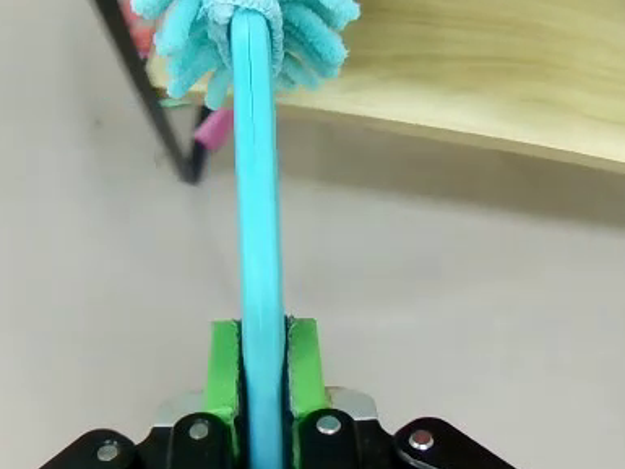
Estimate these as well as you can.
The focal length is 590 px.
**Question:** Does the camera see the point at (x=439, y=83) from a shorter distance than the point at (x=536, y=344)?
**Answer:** yes

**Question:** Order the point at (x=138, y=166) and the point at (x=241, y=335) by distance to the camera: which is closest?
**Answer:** The point at (x=241, y=335), I think.

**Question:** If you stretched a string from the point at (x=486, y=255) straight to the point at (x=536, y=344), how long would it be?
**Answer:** Straight line: 0.076 metres.

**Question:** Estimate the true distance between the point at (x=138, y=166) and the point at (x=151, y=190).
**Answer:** Around 0.021 metres.

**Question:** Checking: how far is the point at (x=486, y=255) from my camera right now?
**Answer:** 0.418 metres from the camera.

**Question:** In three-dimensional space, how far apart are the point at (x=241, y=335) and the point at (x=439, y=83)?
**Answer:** ~0.180 metres

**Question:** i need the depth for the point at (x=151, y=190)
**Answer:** Maybe 0.411 metres.

